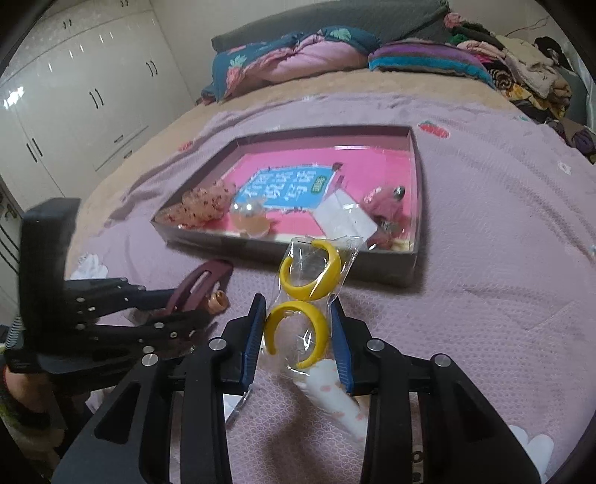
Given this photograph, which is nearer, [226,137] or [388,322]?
[388,322]

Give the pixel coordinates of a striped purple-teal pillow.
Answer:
(421, 61)

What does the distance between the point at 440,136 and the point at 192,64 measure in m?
2.942

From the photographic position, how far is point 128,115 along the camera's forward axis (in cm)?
160.7

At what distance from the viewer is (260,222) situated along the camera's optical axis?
0.213 m

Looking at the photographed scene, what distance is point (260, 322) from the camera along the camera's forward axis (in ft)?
0.329

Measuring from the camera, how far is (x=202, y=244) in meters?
0.228

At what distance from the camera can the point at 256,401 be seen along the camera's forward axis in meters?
0.130

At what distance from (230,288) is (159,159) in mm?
703

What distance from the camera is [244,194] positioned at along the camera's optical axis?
295mm

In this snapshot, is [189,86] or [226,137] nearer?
[226,137]

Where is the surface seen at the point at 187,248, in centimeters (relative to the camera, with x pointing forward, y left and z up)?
(25.6, 13.2, -0.5)

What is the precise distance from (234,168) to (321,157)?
0.154 m

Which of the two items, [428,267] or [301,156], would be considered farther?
[301,156]

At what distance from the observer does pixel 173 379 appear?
0.198ft

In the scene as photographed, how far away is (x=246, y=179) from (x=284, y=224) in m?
0.136

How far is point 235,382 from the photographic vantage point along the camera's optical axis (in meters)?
0.061

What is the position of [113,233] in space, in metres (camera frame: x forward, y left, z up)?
(0.367, 0.382, 0.024)
